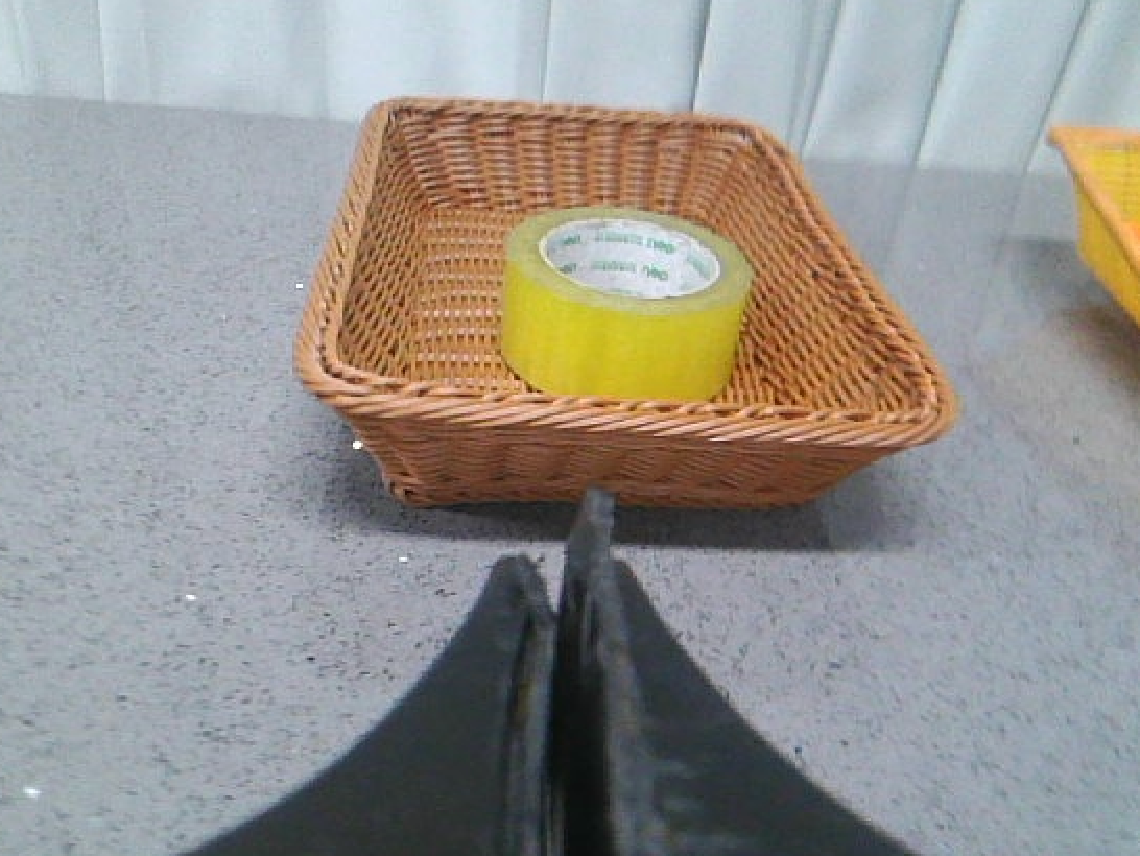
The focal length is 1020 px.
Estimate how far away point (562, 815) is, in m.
0.093
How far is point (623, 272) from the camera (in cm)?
50.2
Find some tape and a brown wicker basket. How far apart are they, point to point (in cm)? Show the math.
Tape: at (623, 297), depth ≈ 42.2 cm
Brown wicker basket: at (836, 387), depth ≈ 43.7 cm
Gap in the image plane ≈ 9.9 cm
Depth gap = 43.7 - 42.2 = 1.5 cm
Total distance = √(gap in the image plane² + depth gap²) = √(9.9² + 1.5²) = 10.0 cm
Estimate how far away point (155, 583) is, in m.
0.348
